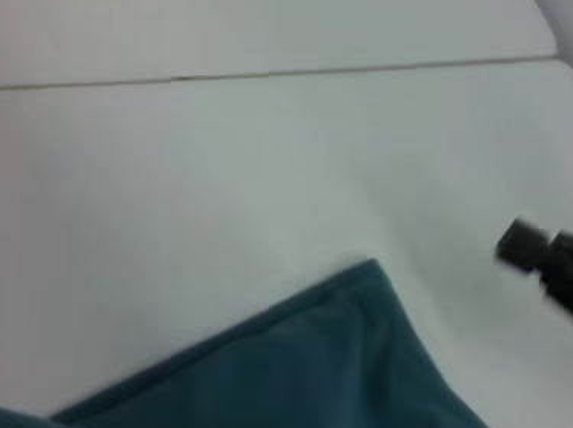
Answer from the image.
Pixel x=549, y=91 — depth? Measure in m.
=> 0.811 m from the camera.
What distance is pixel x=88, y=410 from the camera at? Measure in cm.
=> 39.7 cm from the camera.
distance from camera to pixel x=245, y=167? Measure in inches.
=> It's roughly 21.0 in from the lens.
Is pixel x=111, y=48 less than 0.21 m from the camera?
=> no
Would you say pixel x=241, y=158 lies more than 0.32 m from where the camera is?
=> yes
